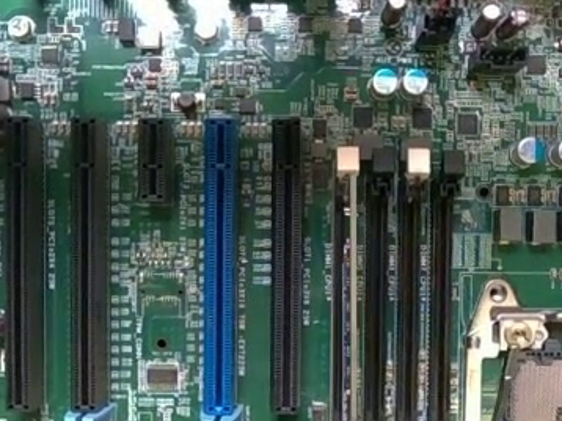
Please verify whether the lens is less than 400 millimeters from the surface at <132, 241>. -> yep
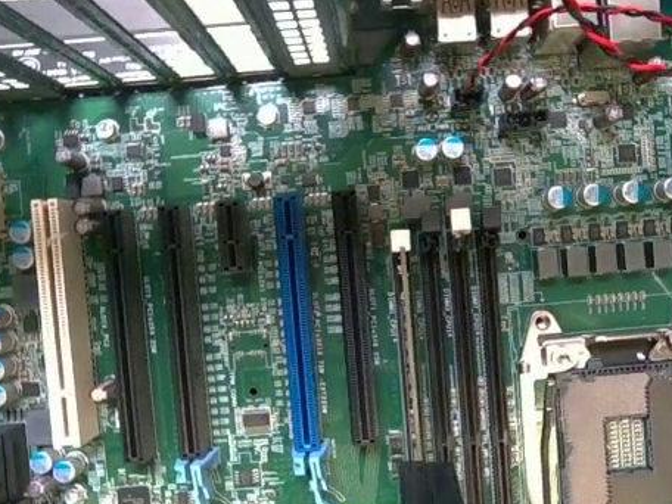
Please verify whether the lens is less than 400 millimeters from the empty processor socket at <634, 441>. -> yep
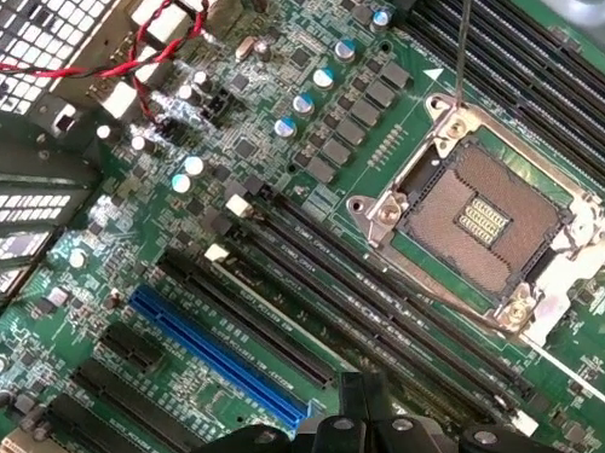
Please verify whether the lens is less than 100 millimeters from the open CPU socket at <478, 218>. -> nope
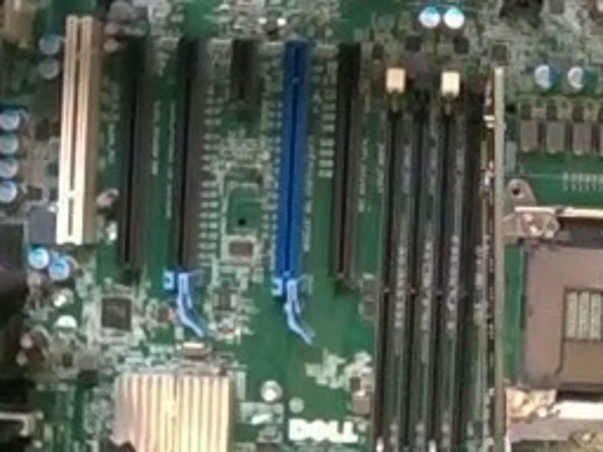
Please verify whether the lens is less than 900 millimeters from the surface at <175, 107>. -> yep
